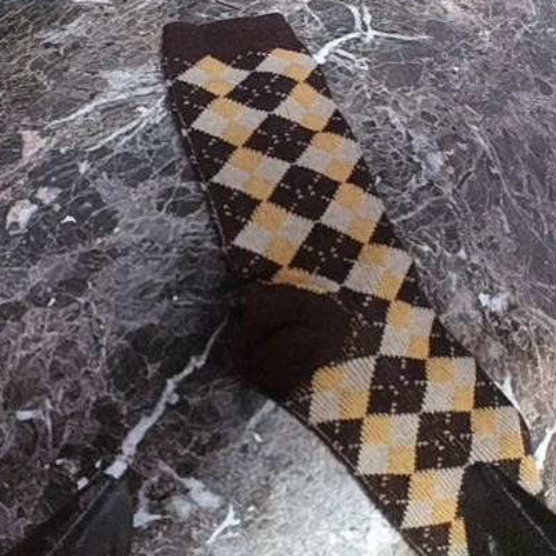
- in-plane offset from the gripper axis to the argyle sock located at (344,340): right by 1.9 cm, down by 2.0 cm
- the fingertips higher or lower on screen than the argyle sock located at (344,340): lower
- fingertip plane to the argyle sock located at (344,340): 9.0 cm
